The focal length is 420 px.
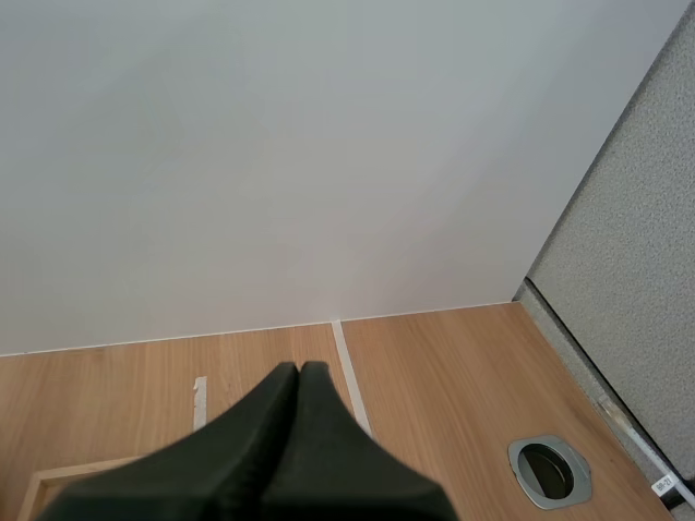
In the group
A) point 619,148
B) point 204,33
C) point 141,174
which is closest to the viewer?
point 204,33

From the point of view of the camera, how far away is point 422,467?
41.3 cm

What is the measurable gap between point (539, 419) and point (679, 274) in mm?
205

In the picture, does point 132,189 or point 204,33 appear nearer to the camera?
point 204,33

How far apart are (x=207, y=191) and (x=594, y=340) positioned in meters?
0.451

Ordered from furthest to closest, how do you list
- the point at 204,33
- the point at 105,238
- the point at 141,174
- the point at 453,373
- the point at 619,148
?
1. the point at 453,373
2. the point at 619,148
3. the point at 105,238
4. the point at 141,174
5. the point at 204,33

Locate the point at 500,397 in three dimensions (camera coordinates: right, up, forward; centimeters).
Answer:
(17.5, -15.8, 48.1)

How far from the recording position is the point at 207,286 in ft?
1.476

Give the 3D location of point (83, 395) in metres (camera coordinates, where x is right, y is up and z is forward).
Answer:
(-0.274, -0.140, 0.435)

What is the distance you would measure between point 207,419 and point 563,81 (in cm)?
46.5

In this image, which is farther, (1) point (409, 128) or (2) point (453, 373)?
(2) point (453, 373)

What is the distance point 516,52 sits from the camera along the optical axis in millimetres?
338

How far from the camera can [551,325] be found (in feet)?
1.797

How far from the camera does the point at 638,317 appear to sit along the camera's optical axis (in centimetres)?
42.5

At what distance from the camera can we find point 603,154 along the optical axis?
0.444 m

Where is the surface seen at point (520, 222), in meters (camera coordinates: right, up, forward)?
(0.202, 0.044, 0.490)

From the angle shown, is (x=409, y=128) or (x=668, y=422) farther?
(x=668, y=422)

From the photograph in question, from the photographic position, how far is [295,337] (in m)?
0.519

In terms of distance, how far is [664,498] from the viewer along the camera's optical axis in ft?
1.329

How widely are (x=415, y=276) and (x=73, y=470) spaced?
388mm

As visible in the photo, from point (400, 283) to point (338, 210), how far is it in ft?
0.492

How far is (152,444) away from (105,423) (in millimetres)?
55

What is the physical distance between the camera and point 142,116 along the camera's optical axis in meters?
0.308
